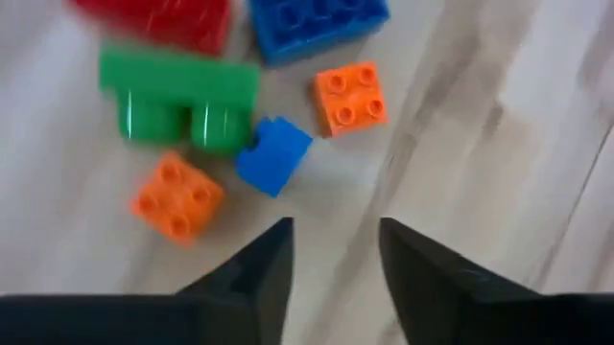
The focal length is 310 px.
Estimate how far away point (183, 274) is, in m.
0.160
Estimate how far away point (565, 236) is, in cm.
20.7
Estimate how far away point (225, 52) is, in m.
0.161
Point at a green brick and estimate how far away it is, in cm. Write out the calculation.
Location: (180, 98)
Opposite edges: (168, 144), (182, 54)
Apparent size = sqrt((182 - 168)^2 + (144 - 54)^2) = 91 px
Physical size ≈ 4.1 cm
Distance = focal length * physical size / apparent size = 310 * 4.1 / 91 = 14.0 cm
